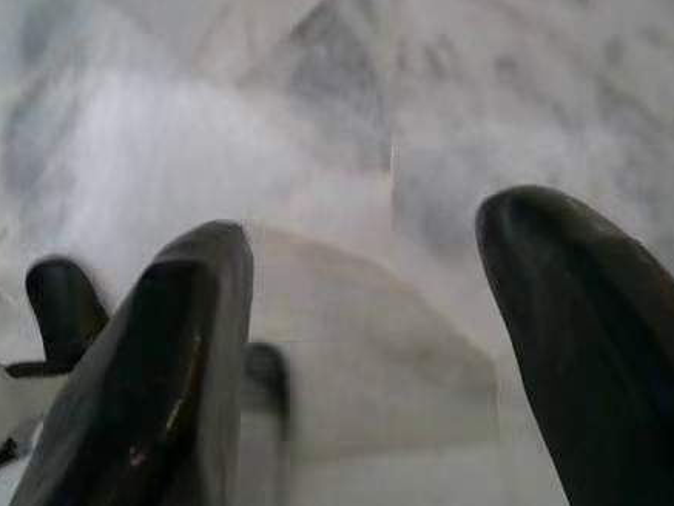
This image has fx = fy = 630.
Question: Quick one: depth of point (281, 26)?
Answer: I'd estimate 64.8 centimeters.

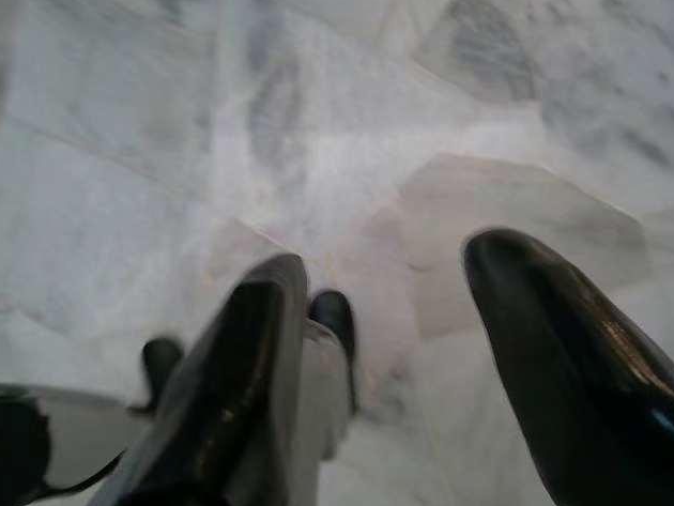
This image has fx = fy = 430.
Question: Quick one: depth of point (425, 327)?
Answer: I'd estimate 62.9 centimeters.

